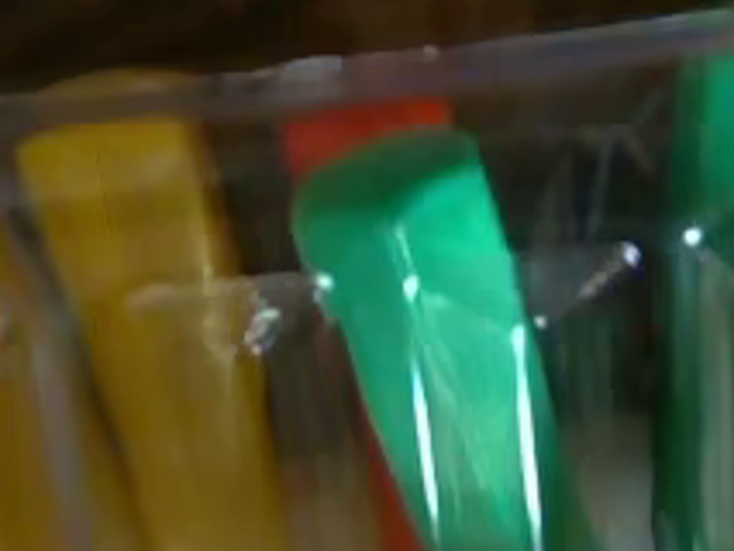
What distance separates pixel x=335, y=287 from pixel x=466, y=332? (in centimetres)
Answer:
Around 0.8 cm.
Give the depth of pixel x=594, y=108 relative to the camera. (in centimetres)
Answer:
Looks like 6.6 cm.
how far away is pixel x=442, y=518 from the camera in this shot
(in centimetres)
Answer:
It's about 6.7 cm away.
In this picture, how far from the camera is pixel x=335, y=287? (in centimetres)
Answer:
Somewhere near 6.3 cm.
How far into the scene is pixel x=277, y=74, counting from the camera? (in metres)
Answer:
0.082 m from the camera.
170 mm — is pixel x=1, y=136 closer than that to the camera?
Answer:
yes
